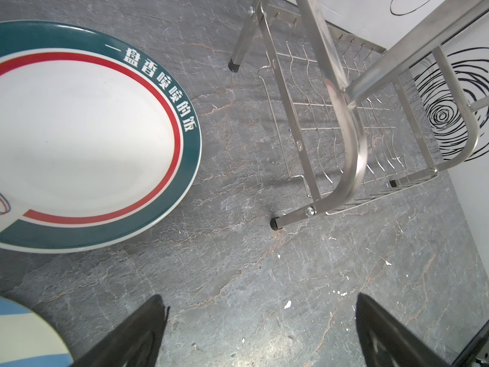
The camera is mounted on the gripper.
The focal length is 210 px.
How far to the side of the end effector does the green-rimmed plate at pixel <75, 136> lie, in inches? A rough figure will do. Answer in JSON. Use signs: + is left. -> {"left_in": 7}
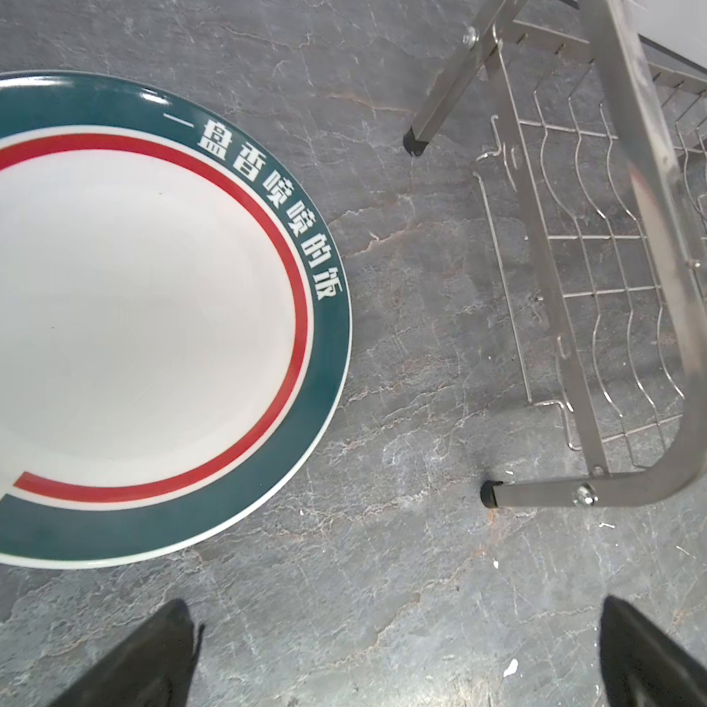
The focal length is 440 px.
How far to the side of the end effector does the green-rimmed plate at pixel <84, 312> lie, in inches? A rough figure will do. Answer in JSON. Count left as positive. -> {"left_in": 5}
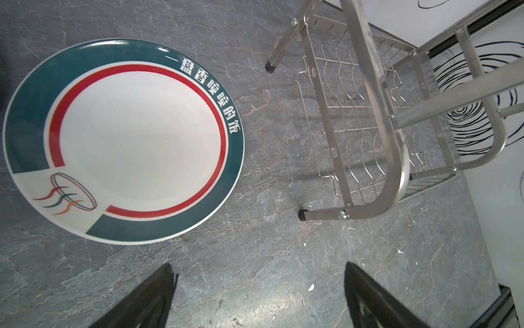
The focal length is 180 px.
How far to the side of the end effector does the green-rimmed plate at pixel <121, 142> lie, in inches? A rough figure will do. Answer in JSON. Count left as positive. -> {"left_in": 6}
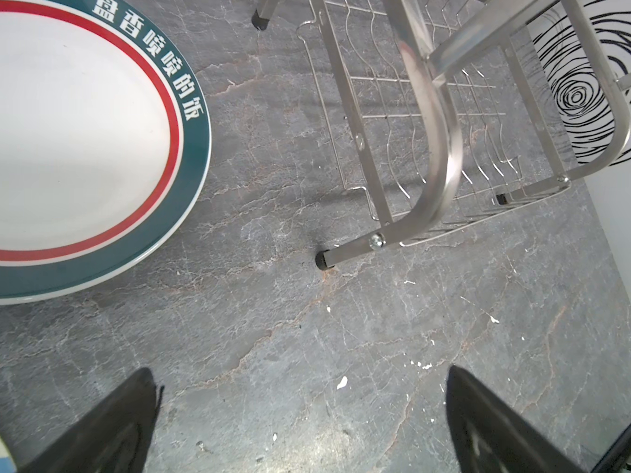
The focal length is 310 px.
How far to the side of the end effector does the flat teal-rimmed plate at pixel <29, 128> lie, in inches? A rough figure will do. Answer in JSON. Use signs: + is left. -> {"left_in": 7}
